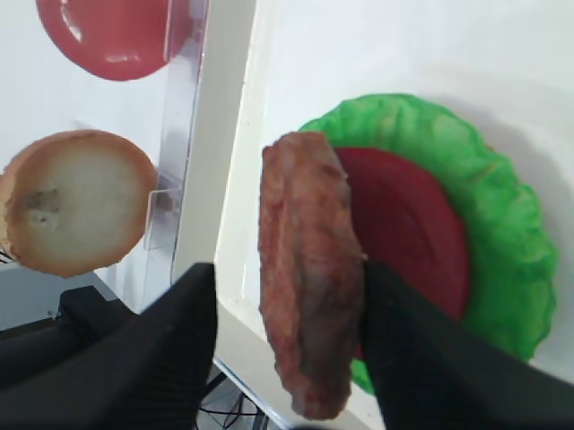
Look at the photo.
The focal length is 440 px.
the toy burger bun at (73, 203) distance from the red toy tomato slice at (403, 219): 202 mm
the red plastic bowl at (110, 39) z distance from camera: 234 mm
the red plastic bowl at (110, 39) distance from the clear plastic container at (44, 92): 257 mm
